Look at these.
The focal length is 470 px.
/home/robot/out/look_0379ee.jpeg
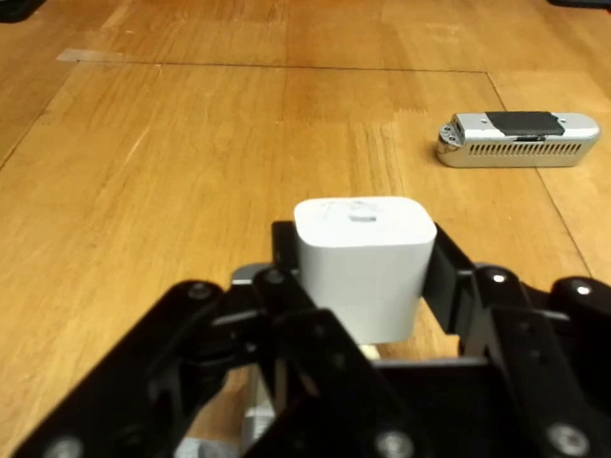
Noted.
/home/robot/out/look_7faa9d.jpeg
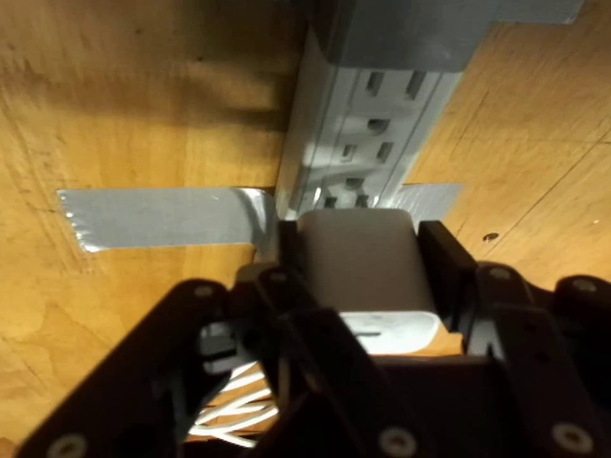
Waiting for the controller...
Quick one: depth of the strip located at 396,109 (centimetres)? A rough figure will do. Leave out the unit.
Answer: 15
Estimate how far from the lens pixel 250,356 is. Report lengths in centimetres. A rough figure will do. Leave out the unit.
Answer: 12
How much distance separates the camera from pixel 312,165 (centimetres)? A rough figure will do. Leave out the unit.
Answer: 16
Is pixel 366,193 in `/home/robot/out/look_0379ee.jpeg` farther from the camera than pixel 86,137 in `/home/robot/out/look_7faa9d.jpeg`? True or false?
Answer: true
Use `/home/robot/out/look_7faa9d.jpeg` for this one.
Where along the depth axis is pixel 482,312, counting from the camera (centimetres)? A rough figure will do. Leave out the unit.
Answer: 11
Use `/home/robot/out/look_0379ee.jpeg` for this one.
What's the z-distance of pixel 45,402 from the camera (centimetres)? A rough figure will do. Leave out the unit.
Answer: 18
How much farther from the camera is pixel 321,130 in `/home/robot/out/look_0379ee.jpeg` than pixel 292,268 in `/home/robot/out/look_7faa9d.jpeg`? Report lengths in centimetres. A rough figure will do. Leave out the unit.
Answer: 19
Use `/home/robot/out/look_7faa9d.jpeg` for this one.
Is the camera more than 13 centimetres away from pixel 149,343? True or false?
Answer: false
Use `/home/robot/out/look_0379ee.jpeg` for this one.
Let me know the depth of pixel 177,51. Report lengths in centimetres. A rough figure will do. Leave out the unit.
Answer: 40
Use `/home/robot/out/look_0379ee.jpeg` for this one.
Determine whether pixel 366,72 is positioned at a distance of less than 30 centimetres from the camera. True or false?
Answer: false
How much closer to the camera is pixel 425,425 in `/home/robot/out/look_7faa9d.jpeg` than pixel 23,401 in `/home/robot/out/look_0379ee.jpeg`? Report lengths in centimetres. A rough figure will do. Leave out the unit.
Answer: 10
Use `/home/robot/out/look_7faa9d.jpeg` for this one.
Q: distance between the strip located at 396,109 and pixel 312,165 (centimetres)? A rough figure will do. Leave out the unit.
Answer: 3
